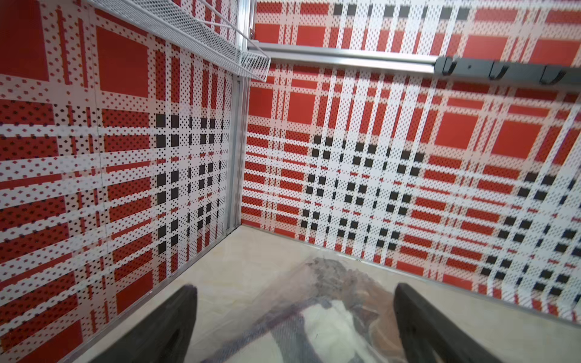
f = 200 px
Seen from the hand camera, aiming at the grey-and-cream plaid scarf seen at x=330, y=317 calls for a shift down.
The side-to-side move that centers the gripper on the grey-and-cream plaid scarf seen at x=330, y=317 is 0.049 m right.
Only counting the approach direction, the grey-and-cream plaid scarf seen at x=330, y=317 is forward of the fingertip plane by 0.098 m.
